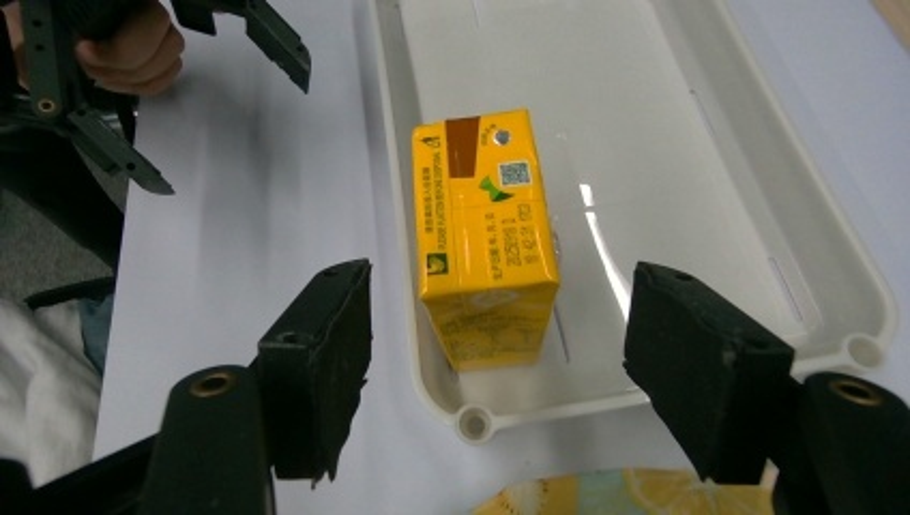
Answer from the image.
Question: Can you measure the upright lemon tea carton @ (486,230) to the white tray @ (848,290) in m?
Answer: approx. 0.185 m

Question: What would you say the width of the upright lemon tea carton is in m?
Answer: approx. 0.041 m

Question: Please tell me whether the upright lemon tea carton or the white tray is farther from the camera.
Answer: the white tray

